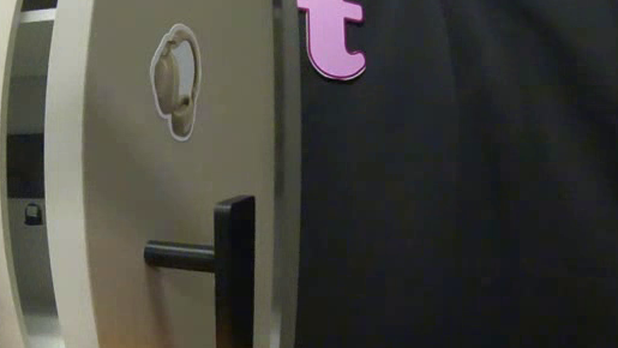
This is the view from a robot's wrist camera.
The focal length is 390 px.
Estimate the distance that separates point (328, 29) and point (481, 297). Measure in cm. 33.8 centimetres
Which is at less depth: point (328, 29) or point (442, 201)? point (328, 29)
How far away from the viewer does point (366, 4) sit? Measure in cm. 35.7 centimetres
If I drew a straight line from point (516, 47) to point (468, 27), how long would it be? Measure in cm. 7.1 centimetres
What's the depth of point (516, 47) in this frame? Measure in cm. 33.1 centimetres
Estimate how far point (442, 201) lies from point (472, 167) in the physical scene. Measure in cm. 5.2 centimetres
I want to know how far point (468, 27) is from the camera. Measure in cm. 38.0 centimetres
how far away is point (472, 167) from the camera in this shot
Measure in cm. 38.5 centimetres
